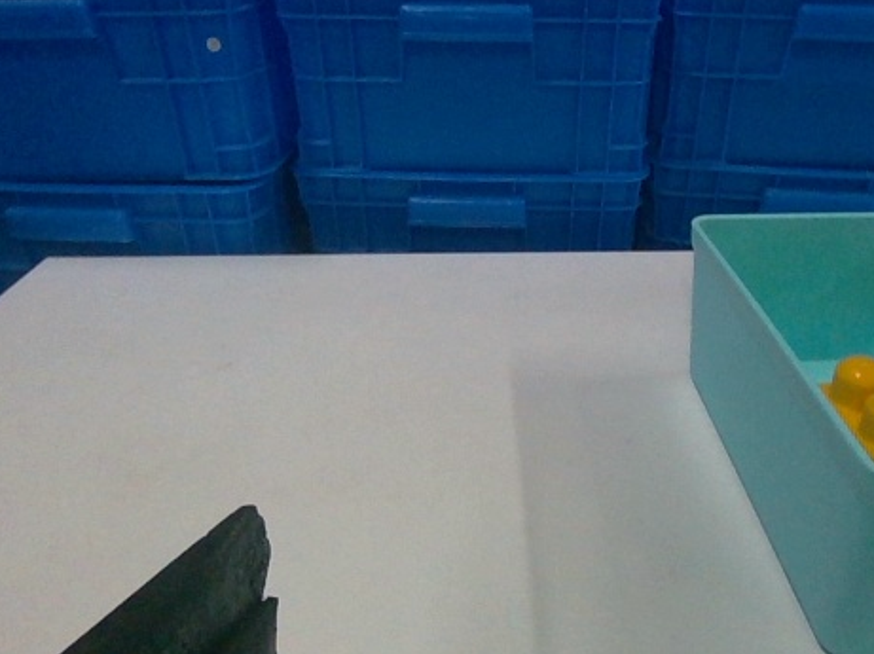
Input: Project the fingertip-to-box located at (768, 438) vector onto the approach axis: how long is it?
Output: approximately 0.195 m
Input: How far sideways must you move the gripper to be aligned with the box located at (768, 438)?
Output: 0.103 m to the right
